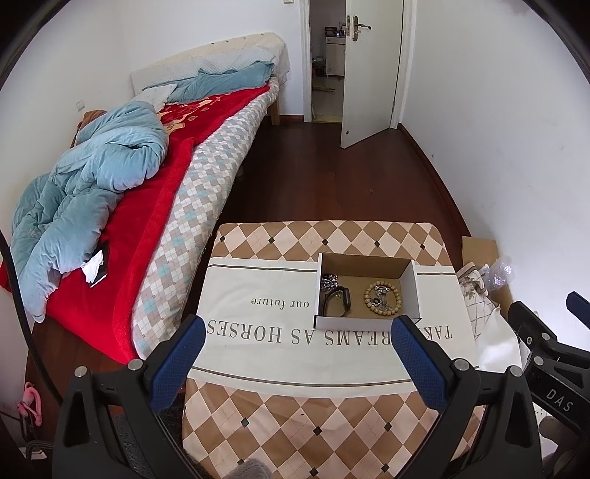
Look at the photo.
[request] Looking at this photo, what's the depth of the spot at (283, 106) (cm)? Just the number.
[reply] 184.8
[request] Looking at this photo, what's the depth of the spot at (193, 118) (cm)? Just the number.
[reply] 104.2
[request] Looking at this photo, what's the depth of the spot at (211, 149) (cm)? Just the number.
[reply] 75.0
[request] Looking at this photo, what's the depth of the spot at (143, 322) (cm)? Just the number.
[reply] 37.6
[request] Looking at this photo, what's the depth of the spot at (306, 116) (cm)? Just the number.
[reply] 191.8
